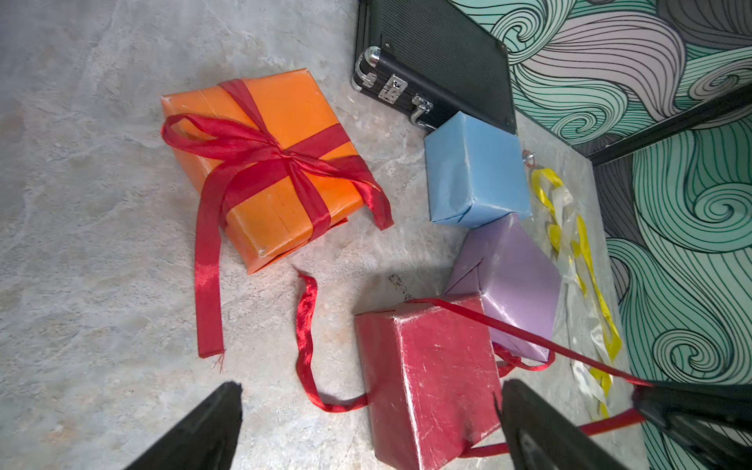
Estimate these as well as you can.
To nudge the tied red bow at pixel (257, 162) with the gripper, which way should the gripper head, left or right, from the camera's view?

Left

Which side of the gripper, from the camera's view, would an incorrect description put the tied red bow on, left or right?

Right

